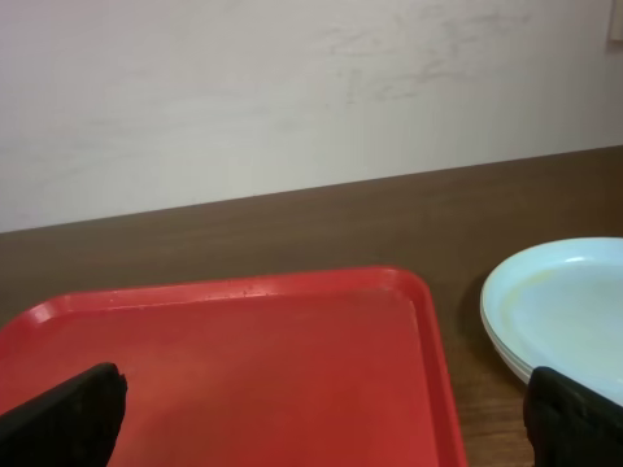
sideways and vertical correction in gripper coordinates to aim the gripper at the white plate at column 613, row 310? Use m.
0.220 metres to the right, then 0.115 metres down
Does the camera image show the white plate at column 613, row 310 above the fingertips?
yes
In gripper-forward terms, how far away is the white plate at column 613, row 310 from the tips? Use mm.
approximately 194 millimetres
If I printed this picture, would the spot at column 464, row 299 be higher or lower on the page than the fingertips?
higher
